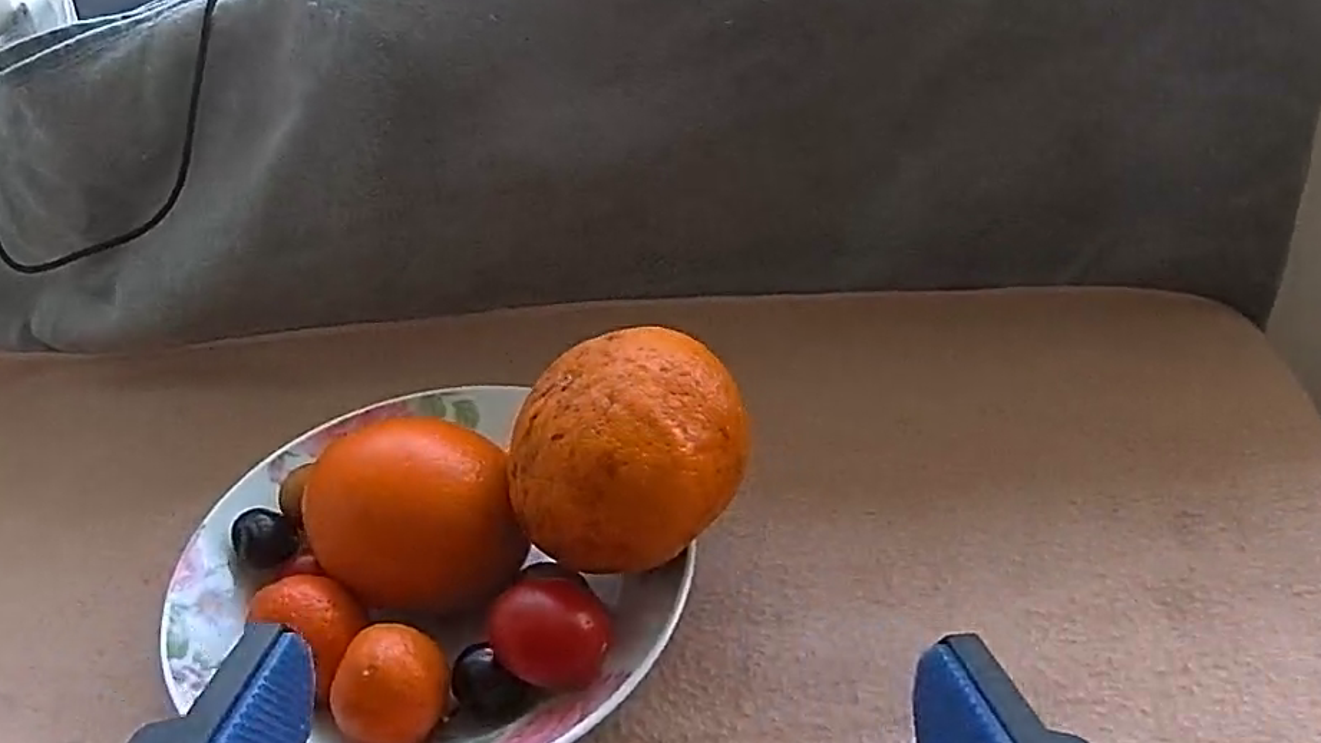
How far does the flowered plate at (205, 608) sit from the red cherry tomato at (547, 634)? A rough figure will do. Approx. 131 mm
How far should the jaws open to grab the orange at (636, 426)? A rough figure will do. Approx. 70 mm
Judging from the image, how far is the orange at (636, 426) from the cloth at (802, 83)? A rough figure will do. Approx. 177 mm
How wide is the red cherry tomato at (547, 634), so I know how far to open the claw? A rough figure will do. Approx. 33 mm
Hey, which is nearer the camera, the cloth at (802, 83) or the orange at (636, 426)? The orange
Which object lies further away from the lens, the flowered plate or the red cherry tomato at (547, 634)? The flowered plate
